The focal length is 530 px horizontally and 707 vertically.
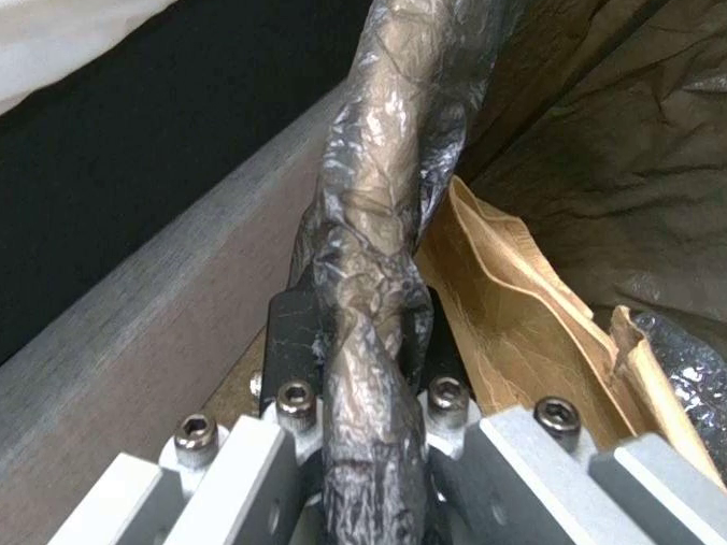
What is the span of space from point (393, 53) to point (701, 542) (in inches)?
3.29

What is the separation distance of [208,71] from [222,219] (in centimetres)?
9.1

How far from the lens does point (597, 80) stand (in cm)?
22.0

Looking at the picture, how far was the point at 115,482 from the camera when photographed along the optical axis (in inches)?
3.16

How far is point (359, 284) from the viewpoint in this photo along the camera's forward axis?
0.10 metres

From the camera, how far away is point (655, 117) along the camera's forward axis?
0.735ft

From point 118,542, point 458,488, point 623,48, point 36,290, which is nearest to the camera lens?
point 118,542

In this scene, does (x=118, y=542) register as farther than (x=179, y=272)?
No

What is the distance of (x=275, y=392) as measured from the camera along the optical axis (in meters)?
0.11

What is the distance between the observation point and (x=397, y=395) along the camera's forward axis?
0.09m

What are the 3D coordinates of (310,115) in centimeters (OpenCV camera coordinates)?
(-4.4, -9.5, 41.7)

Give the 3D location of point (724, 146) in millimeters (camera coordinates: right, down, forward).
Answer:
(142, -38, 222)

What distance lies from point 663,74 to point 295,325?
0.17 m

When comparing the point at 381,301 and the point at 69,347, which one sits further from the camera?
the point at 69,347

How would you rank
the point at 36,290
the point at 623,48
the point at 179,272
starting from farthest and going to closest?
1. the point at 179,272
2. the point at 36,290
3. the point at 623,48

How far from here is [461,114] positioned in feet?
0.46

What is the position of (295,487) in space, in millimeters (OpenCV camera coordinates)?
(-12, 29, 95)

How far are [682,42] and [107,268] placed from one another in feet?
1.04

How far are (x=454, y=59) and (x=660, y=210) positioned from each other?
158 millimetres

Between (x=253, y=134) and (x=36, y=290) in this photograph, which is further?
(x=253, y=134)

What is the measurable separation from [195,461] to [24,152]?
0.22 m

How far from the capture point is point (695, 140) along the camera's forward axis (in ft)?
0.74

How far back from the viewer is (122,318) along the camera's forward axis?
331mm
